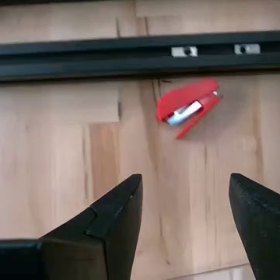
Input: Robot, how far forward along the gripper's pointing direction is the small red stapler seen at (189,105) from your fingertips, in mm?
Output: I'd say 50 millimetres.
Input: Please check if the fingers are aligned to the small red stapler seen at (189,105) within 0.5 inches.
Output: No.
